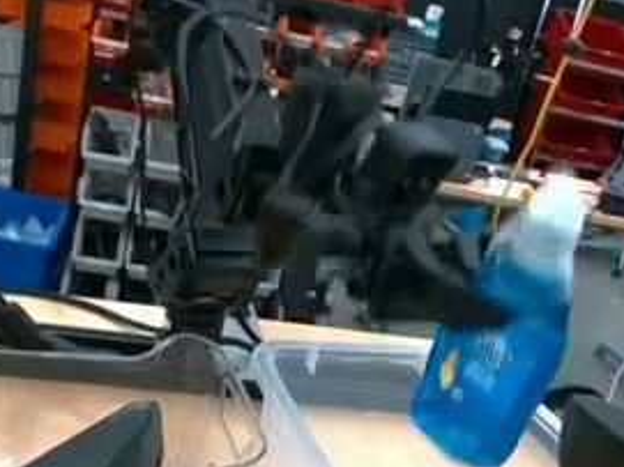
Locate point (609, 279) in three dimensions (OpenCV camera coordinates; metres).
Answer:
(1.657, 0.265, 4.199)

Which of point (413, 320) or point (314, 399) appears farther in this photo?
point (314, 399)

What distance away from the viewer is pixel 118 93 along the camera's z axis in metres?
2.228

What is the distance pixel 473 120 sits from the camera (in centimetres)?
233.7

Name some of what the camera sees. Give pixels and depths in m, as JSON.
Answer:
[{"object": "bottle", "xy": [496, 353], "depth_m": 0.421}]

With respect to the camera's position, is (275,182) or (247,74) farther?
(247,74)

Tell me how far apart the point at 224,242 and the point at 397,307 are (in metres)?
0.215

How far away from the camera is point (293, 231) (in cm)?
43.3

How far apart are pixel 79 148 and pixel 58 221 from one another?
243 millimetres

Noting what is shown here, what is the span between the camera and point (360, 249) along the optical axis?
1.437 feet

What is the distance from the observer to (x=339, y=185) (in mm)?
478

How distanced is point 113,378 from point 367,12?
167.8 centimetres

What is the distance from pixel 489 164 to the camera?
266.5 cm

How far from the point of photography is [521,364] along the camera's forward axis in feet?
1.358

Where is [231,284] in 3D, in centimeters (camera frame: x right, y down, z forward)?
(-6.8, 4.3, 62.1)

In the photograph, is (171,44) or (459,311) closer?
(459,311)

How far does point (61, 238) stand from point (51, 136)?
0.377 metres

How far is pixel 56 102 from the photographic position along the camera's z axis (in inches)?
92.29
